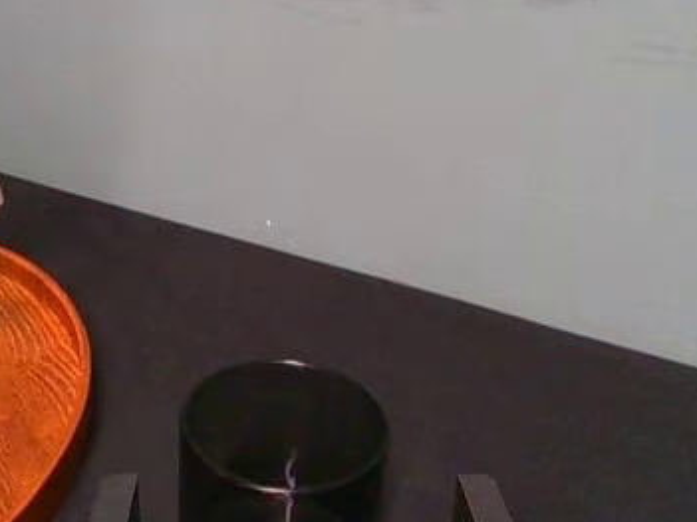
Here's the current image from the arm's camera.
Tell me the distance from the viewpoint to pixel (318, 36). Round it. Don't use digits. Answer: forty-four centimetres
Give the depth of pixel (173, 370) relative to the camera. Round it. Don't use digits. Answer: thirty-seven centimetres
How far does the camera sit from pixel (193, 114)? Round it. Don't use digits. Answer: forty-nine centimetres
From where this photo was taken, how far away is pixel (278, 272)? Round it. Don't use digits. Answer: forty-seven centimetres
